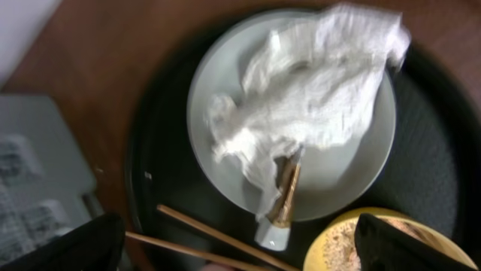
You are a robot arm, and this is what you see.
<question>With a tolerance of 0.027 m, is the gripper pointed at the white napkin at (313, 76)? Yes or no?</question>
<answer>No.</answer>
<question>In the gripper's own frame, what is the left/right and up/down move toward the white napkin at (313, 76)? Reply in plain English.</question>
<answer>Aligning the claw with the white napkin at (313, 76) in gripper coordinates takes 0.057 m right and 0.034 m up.</answer>
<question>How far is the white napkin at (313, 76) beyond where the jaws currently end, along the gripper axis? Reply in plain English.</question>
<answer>The axial distance from the jaws to the white napkin at (313, 76) is 0.120 m.</answer>
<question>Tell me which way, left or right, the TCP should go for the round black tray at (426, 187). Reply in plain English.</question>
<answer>Compared with the jaws, the round black tray at (426, 187) is off to the right.</answer>
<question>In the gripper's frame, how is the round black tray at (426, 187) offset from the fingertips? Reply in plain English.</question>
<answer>Using the gripper's own axes, the move from the fingertips to the round black tray at (426, 187) is 0.157 m right, 0.053 m down and 0.096 m forward.</answer>
